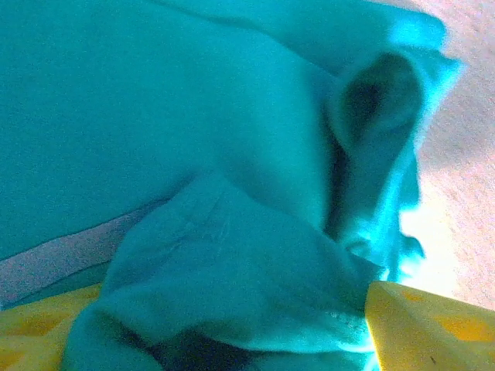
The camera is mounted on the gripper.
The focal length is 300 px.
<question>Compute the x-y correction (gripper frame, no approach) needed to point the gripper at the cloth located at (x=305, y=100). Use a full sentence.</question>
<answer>In the tool frame, pointing the fingers straight at the cloth located at (x=305, y=100) calls for a shift of 23 millimetres right and 45 millimetres up.</answer>
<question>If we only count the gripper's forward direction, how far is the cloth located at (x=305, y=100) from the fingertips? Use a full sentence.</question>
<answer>Depth-wise, along the approach, the cloth located at (x=305, y=100) lies in front of the fingers by 72 millimetres.</answer>
